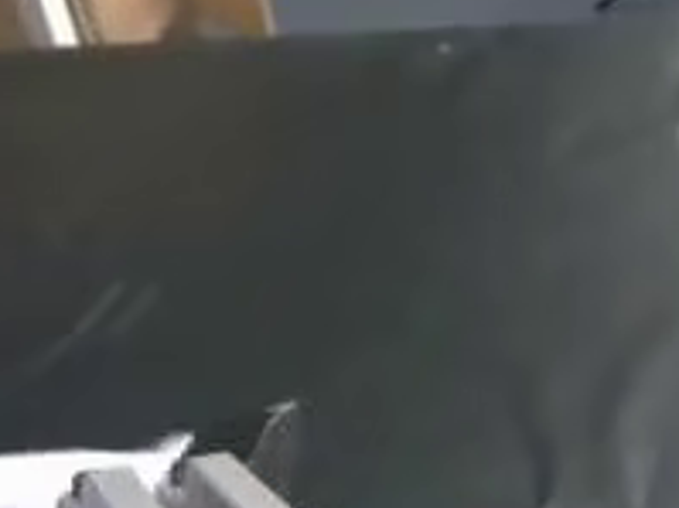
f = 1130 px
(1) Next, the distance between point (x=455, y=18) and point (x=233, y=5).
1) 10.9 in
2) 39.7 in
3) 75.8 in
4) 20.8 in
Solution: 4)
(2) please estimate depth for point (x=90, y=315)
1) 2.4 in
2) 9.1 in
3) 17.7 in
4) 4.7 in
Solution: 3)
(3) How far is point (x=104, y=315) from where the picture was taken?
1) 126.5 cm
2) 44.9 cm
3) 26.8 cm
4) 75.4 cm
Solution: 2)
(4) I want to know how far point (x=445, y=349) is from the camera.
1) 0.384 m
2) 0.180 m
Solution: 1)
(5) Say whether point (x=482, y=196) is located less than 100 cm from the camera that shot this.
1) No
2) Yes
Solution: 2)
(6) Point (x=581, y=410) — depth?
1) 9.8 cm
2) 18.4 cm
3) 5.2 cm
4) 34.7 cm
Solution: 4)
